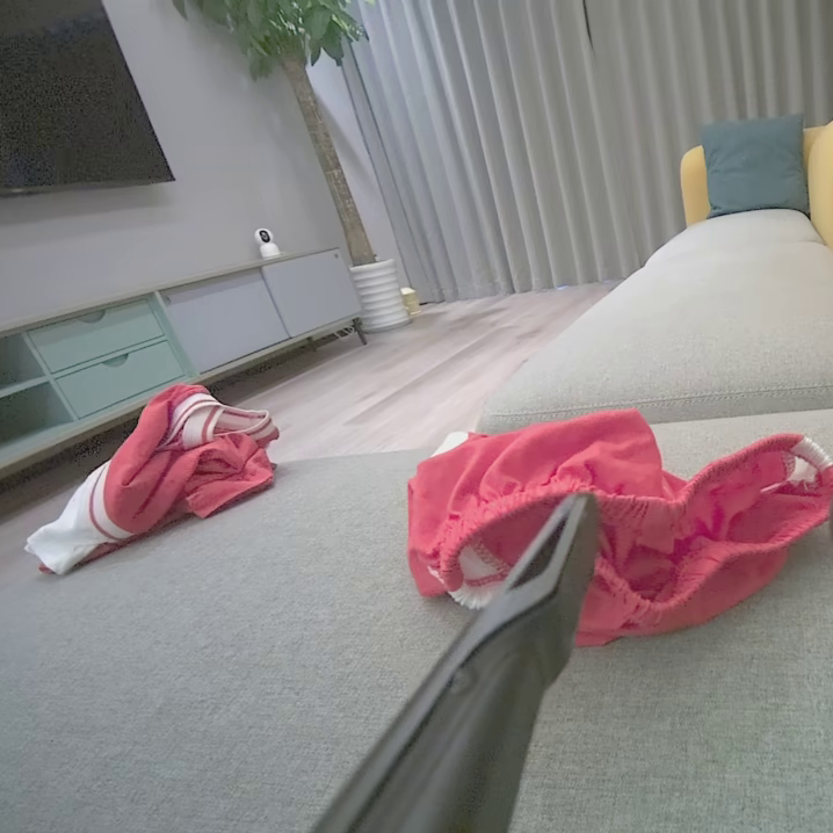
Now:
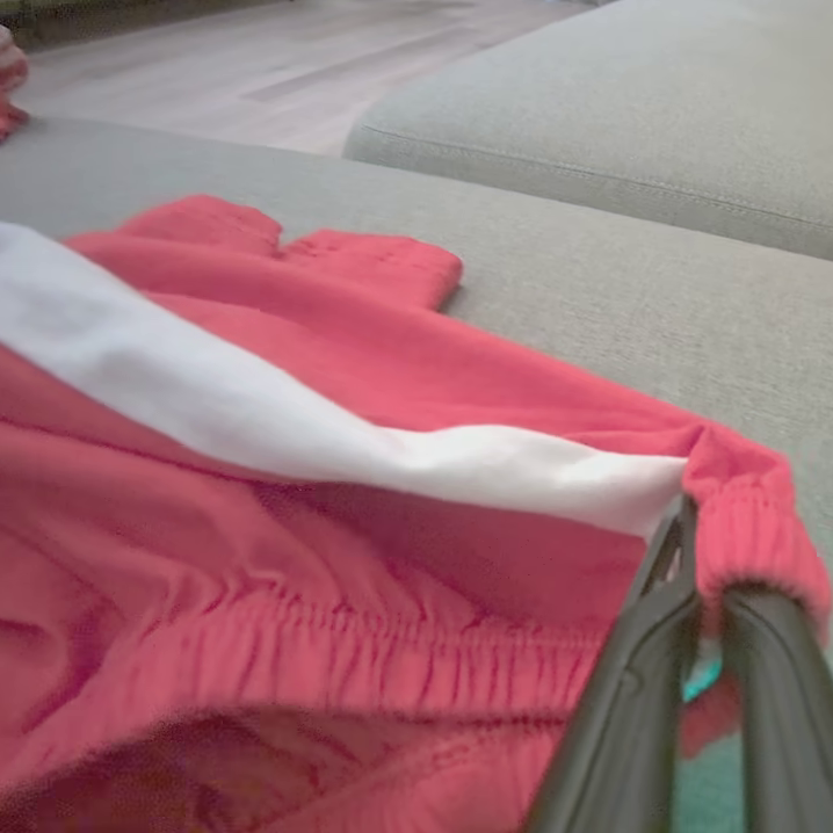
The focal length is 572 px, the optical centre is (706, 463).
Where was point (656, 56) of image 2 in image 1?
[677, 308]
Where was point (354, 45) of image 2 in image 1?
[422, 364]
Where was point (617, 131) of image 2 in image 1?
[672, 367]
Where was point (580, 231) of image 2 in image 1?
[687, 436]
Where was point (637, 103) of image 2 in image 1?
[679, 344]
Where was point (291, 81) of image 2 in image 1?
[382, 403]
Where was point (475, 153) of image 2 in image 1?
[575, 411]
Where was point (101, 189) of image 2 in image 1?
[368, 494]
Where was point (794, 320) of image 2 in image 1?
out of view
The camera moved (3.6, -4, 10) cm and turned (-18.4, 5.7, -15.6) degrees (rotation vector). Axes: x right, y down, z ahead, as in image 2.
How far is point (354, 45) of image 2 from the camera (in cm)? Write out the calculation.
In image 1: (422, 364)
Lens distortion: too large to triangulate
Depth by eye ≈ 187.9 cm
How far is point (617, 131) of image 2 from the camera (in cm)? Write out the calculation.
In image 1: (672, 367)
Lens distortion: small
Without the rotation = (672, 367) rotated by (18.4, -5.7, 15.6) degrees = (665, 145)
Parallax in x = 665 - 617 = 48 px
Pixels from centre = 665 - 706 = -41 px
Depth = (focal length × move right - pixels from centre × move ahead) / parallax = (572 × 3.6 - (-41) × 10) / 48 = (2059.2 - (-410)) / 48 = 2469.2 / 48 = 51.4 cm
